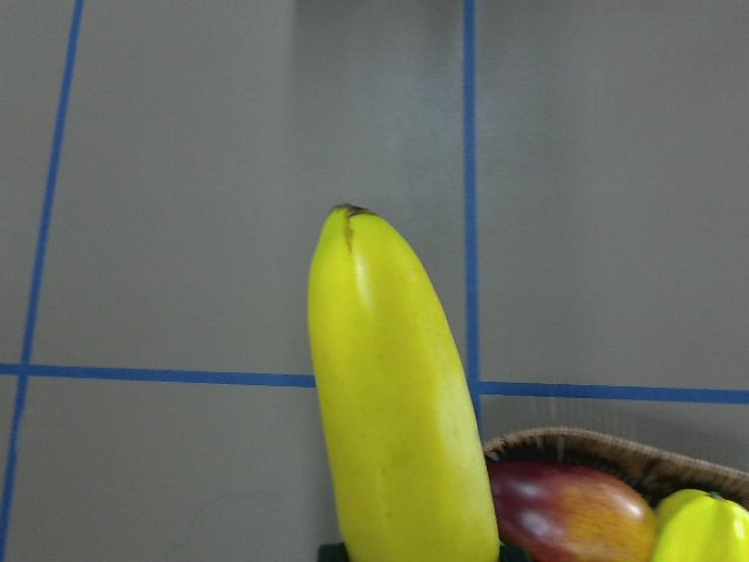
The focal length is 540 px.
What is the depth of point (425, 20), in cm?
49.8
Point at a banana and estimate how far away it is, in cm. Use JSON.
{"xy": [412, 491], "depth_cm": 13.1}
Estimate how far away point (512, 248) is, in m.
0.45
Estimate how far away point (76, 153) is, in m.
0.53
